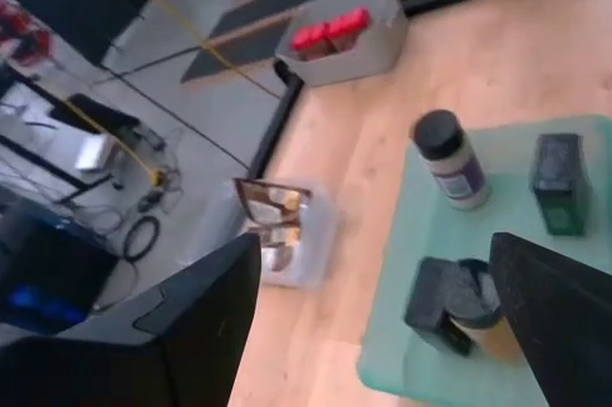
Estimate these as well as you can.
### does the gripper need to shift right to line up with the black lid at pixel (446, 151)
yes

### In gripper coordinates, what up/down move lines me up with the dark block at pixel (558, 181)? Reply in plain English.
For the arm to point straight at the dark block at pixel (558, 181), its up/down shift in the tool frame is 1.9 inches down.

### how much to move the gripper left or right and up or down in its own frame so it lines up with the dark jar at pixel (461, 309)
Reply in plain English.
The in-plane displacement from the gripper axis to the dark jar at pixel (461, 309) amounts to 3.0 inches right and 4.7 inches down.

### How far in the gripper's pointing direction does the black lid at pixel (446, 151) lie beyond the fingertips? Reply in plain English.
The along-axis distance from the fingertips to the black lid at pixel (446, 151) works out to 10.0 inches.

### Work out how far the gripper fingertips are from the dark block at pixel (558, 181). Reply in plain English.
From the fingertips, the distance to the dark block at pixel (558, 181) comes to 10.3 inches.

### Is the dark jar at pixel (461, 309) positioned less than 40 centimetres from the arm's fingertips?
yes

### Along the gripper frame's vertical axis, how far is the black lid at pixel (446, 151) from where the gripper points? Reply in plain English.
The up/down move of the end effector in its own frame that lines it up with the black lid at pixel (446, 151) is 1.6 inches down.

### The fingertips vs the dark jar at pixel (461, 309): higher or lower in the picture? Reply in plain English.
In the picture, the fingertips appear higher than the dark jar at pixel (461, 309).

